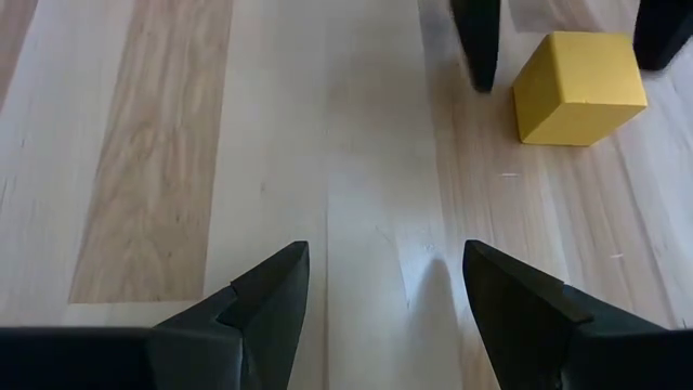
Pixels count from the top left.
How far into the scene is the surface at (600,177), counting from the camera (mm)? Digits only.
139
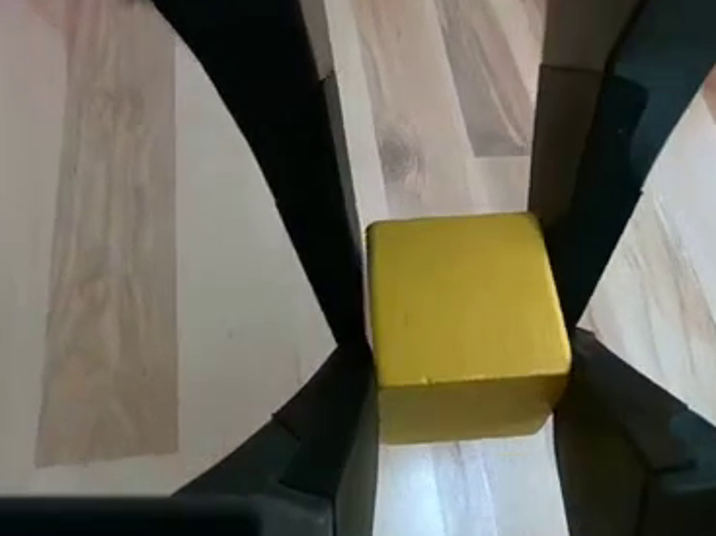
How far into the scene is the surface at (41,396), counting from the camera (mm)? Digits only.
220
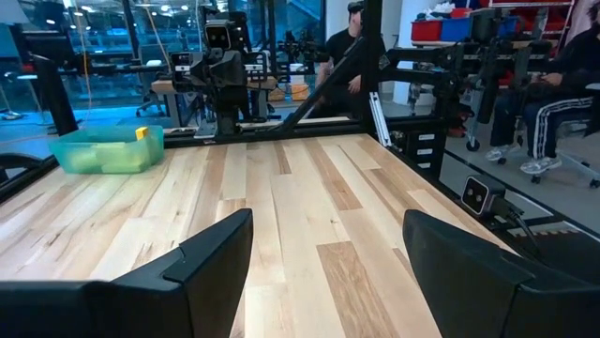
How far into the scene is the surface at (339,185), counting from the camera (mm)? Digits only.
458
